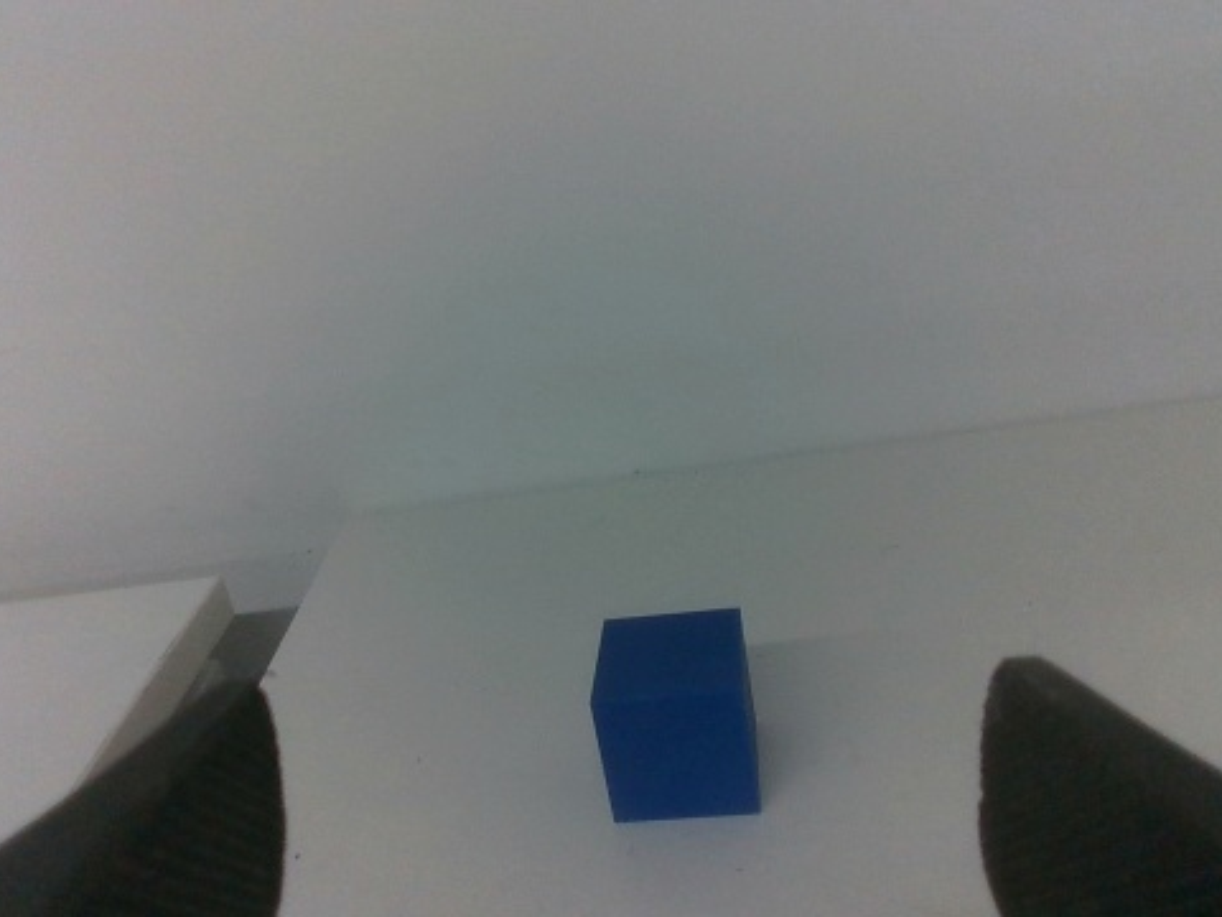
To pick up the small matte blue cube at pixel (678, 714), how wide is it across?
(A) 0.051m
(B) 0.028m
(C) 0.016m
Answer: (A) 0.051m
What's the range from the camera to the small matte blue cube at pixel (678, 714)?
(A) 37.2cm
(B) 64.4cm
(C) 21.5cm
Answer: (A) 37.2cm
